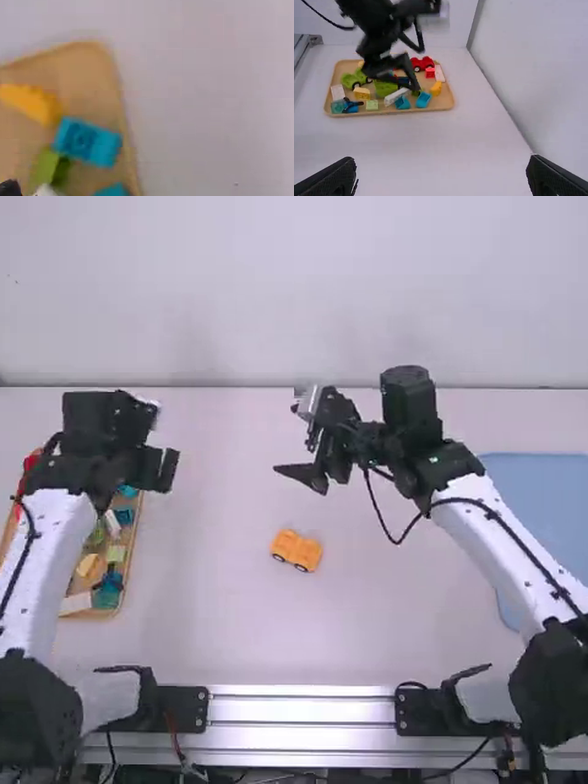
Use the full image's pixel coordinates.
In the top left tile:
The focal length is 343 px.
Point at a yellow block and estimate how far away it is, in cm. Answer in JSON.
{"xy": [31, 103], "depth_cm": 31.3}
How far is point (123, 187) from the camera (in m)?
0.307
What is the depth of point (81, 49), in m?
0.350
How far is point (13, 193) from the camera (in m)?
0.089
